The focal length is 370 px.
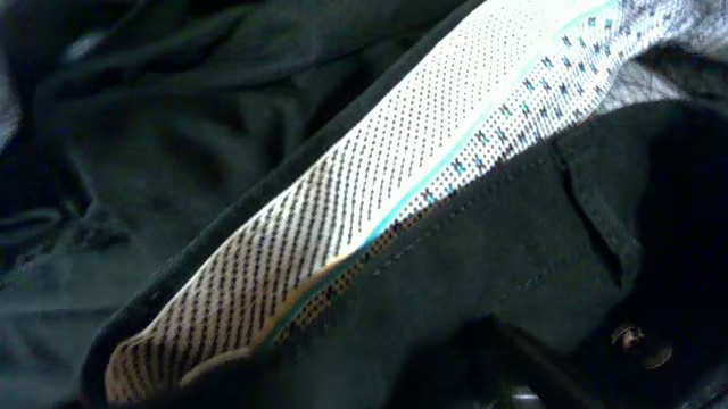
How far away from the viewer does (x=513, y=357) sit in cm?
8.3

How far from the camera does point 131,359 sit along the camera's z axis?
7.4cm

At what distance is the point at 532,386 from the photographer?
0.075m

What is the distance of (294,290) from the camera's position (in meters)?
0.084
